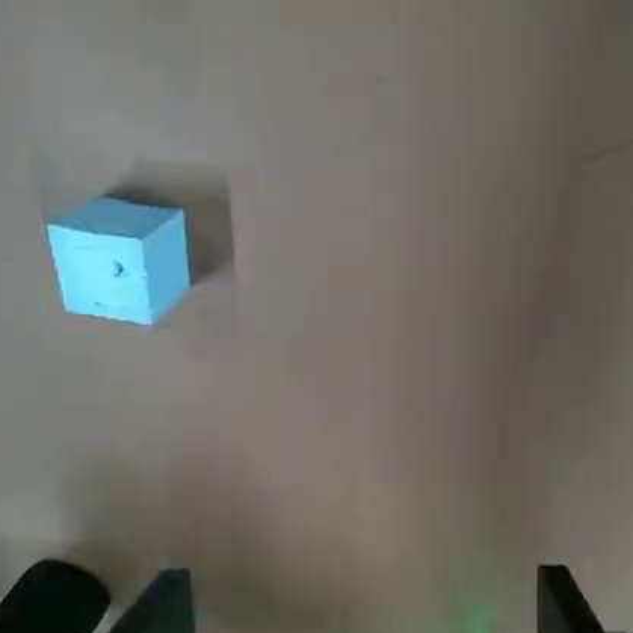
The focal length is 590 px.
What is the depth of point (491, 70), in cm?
32.1
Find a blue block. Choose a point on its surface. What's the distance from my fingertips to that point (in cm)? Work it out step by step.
Where the fingertips would meet: pixel (370, 570), depth ≈ 15.6 cm
Blue block: pixel (120, 253), depth ≈ 35.7 cm
Ahead = object depth - fingertip depth = 35.7 - 15.6 = 20.1 cm
Right of the fingertips ≈ -16.5 cm
Down from the fingertips ≈ -12.3 cm
Distance = √(ahead² + right² + down²) = √(20.1² + (-16.5)² + (-12.3)²) = 28.8 cm
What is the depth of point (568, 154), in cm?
34.0
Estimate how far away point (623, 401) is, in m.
0.428
